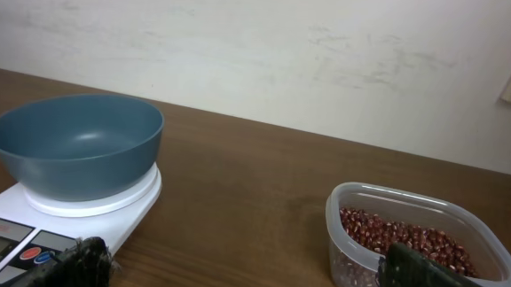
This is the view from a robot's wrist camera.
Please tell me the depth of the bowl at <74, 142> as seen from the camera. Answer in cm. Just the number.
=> 37.6
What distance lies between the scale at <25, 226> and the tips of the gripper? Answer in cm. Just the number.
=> 29.1
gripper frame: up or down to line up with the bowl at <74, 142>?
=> down
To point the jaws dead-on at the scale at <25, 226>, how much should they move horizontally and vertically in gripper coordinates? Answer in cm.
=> left: 22.1 / down: 11.5
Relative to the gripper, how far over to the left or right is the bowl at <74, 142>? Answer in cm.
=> left: 23.0
